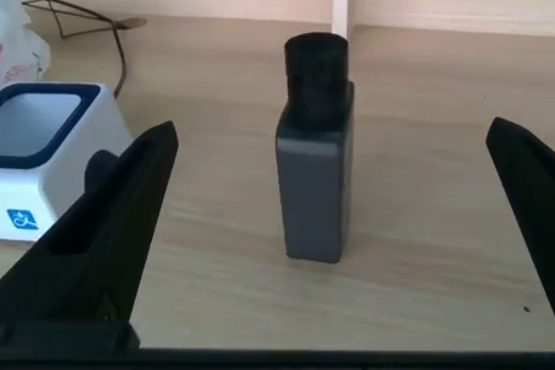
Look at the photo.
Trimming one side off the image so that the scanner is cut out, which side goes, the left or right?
Left
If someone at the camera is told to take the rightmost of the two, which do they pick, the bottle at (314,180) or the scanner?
The bottle
